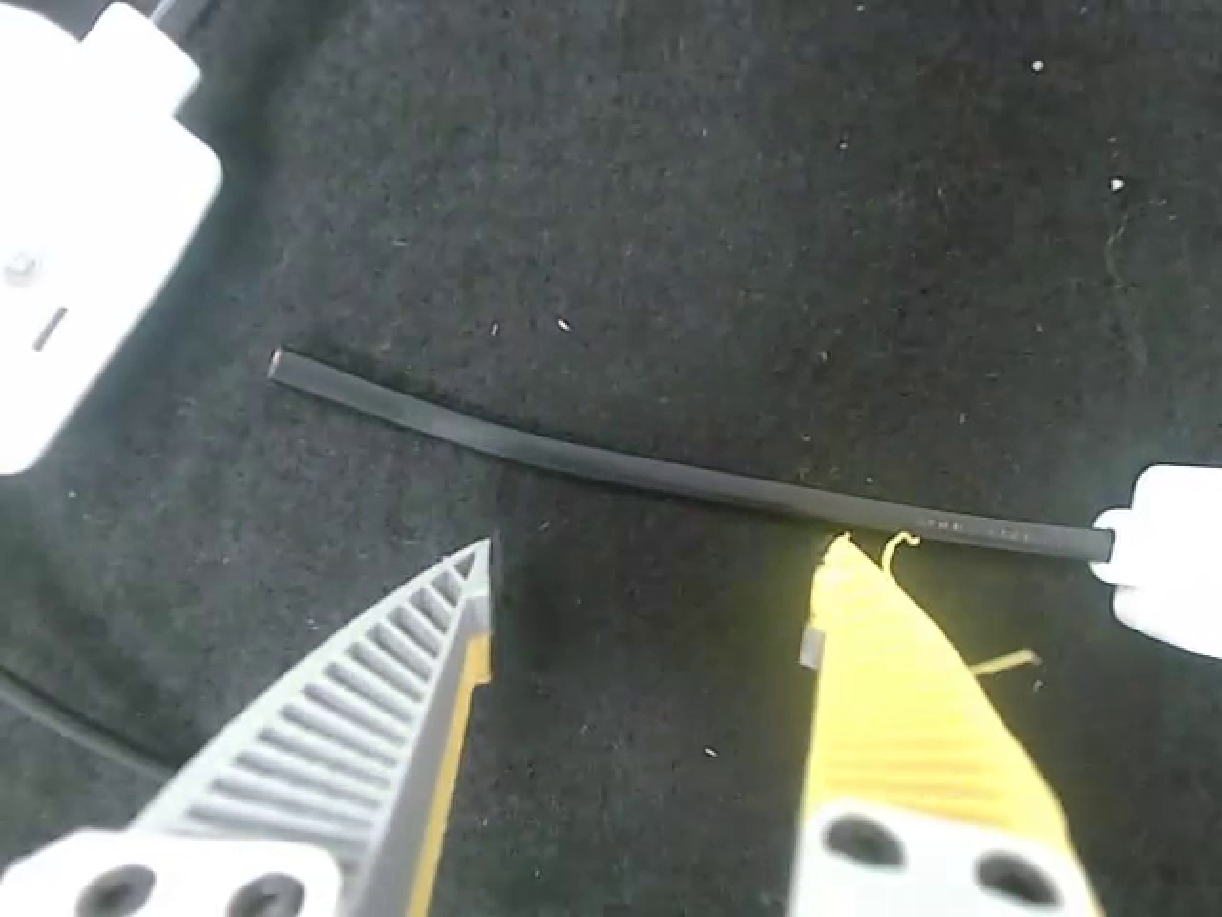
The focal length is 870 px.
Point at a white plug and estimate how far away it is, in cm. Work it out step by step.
Pixel: (1169, 564)
Endpoints: (1156, 465), (1156, 639)
Apparent size = 639 - 465 = 174 px
True size ≈ 2.8 cm
Distance = focal length × true size / apparent size = 870 × 2.8 / 174 = 14.0 cm
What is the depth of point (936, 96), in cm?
13.8
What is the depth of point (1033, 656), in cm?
14.9
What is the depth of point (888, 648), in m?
0.10
